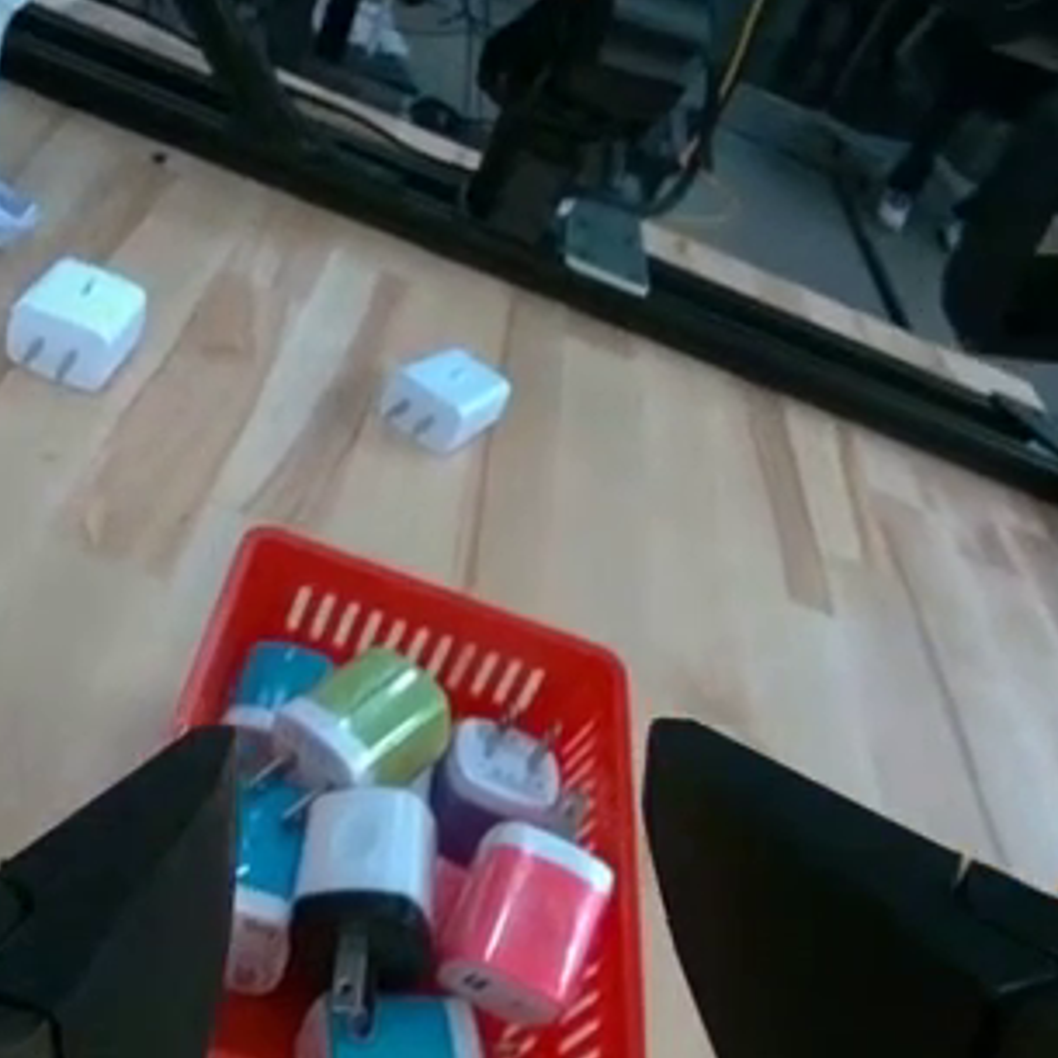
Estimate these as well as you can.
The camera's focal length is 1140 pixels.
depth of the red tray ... 31.6 centimetres
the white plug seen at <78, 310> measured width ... 4.3 centimetres
